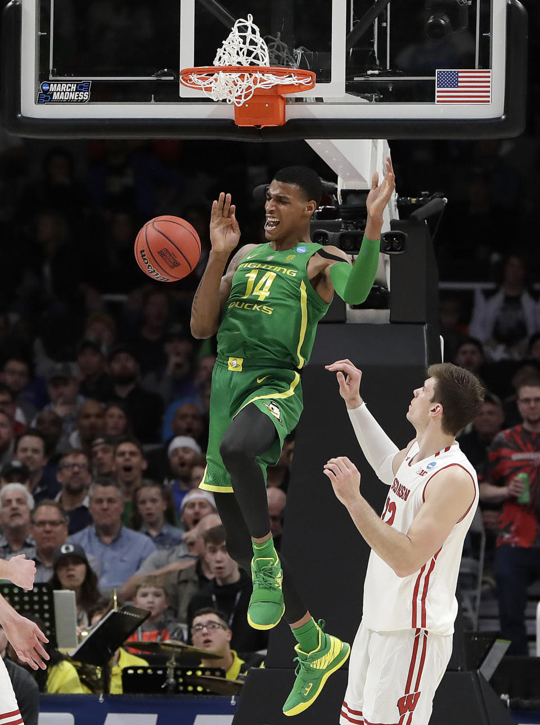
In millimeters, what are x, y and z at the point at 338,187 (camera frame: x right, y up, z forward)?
(414, 1053, 14703)

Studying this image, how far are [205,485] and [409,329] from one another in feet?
10.3

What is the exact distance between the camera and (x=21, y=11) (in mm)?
12414

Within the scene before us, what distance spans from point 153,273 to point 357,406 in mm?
1206

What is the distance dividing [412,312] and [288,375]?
110 inches

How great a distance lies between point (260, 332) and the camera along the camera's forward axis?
11.8 m

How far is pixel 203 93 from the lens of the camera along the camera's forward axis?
12.2m

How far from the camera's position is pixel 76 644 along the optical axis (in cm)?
1620

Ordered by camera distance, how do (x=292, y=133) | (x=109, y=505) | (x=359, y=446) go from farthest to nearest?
(x=109, y=505) → (x=359, y=446) → (x=292, y=133)

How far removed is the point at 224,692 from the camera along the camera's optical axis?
1569cm

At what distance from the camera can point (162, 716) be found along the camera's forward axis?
1534 cm

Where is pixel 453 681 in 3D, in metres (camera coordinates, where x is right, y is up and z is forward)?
(0.98, -1.70, 13.07)

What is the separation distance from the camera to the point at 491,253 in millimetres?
27016

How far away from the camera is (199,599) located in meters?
17.8

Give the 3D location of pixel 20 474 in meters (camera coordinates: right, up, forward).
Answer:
(-2.11, -0.95, 20.75)

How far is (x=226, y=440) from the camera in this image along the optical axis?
11172mm

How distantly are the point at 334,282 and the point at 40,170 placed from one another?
55.7 feet

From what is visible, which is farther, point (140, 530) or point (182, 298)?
point (182, 298)

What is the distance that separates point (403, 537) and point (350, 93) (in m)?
3.10

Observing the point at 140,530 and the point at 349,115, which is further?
the point at 140,530

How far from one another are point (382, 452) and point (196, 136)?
1.81m

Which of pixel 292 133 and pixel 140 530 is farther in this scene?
pixel 140 530

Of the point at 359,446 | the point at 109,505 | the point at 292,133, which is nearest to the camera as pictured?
the point at 292,133
